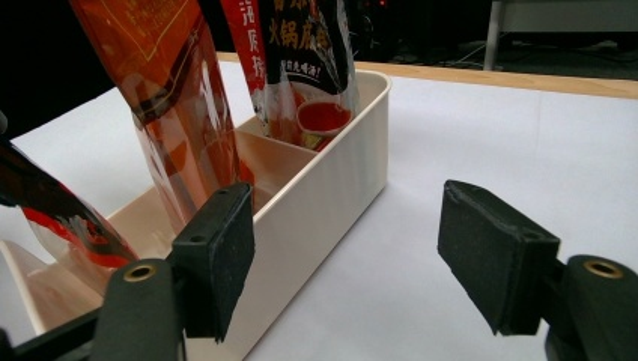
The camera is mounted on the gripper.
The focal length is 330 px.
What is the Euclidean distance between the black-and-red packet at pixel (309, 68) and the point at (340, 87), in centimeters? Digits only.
2.9

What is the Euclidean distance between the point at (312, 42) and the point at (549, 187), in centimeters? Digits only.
20.8

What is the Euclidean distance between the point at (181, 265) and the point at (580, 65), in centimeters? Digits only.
210.2

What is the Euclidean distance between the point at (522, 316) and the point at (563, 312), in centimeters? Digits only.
1.0

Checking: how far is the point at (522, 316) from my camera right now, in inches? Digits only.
2.8

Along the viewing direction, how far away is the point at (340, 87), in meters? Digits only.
0.197

